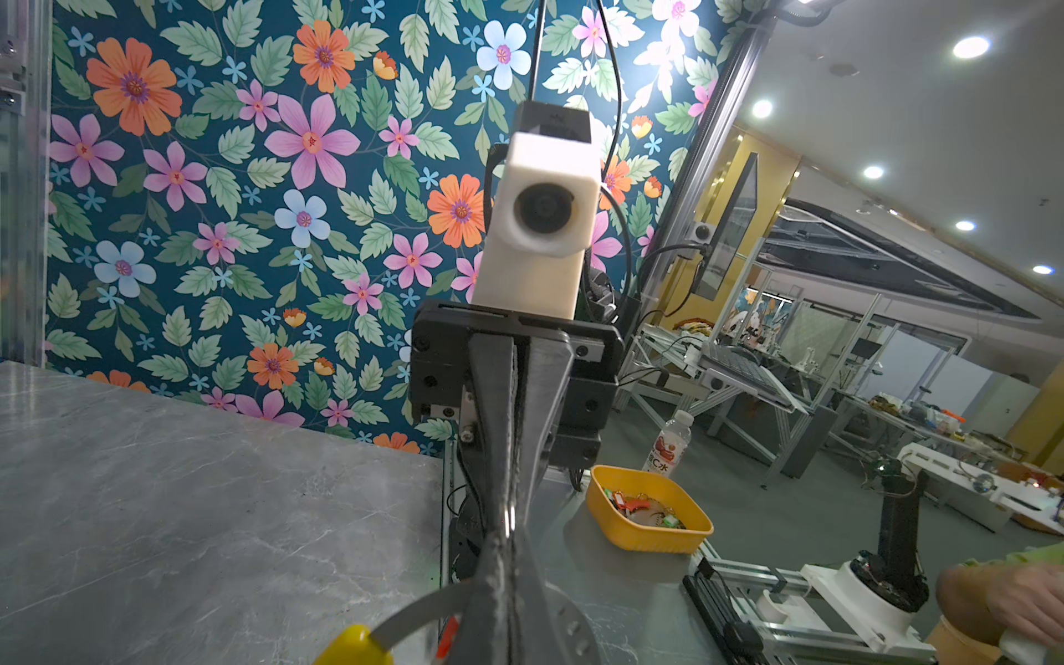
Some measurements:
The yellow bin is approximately 10.1 in in width.
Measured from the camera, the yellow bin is 26.4 in away.
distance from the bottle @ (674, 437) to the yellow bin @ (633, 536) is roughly 11.8 in
